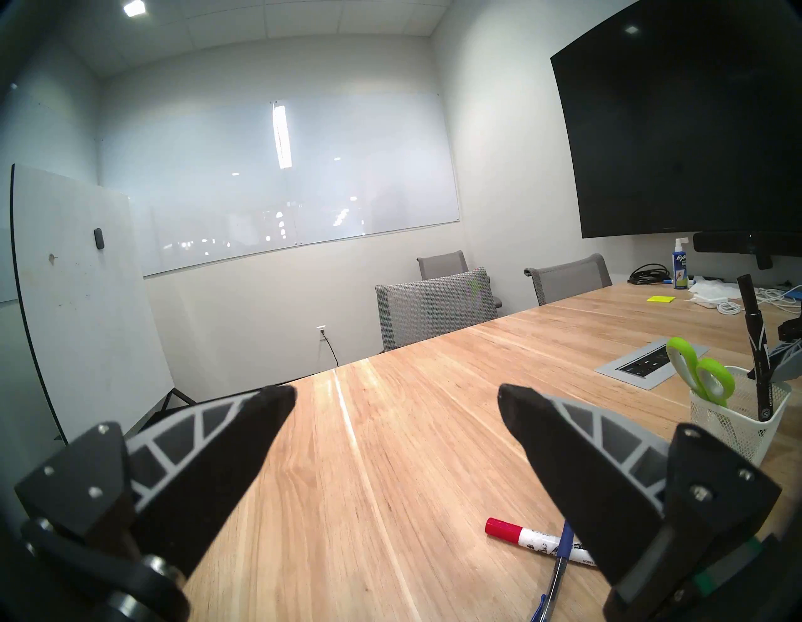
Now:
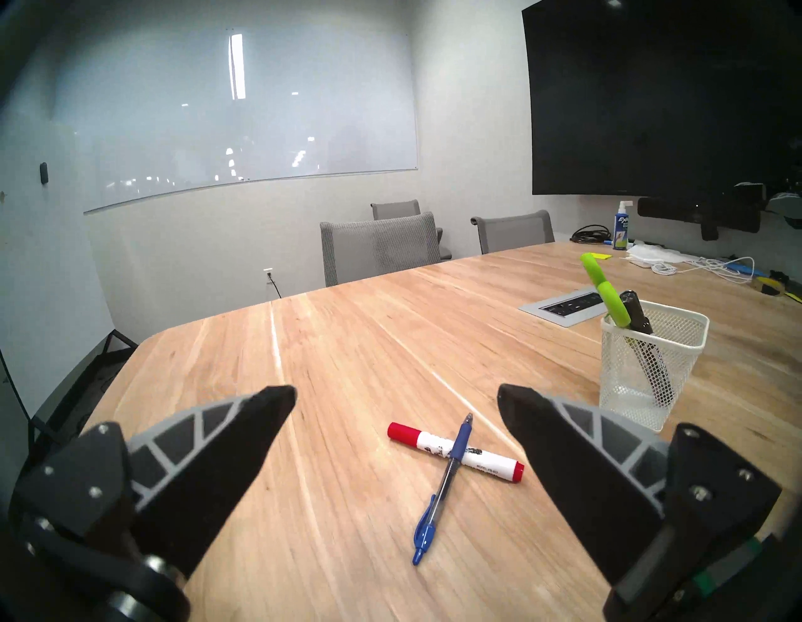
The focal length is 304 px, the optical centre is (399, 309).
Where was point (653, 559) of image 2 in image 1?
on the gripper
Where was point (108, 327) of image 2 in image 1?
[168, 386]
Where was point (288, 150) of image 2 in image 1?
[333, 210]
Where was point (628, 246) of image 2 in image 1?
[689, 284]
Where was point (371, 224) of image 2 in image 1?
[424, 284]
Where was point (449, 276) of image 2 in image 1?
[510, 335]
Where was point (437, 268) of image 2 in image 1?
[496, 324]
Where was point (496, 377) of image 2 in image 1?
hidden
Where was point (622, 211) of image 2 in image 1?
[679, 249]
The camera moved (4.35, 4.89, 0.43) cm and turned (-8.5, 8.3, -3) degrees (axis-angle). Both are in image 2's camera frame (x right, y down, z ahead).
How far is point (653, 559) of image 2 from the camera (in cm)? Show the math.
Same point in image 1: it moves with the camera, so can't triangulate
Estimated depth ≈ 4.0 cm
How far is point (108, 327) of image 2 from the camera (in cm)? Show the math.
Same point in image 1: (168, 386)
Lens distortion: too large to triangulate
Estimated depth ≈ 184.1 cm
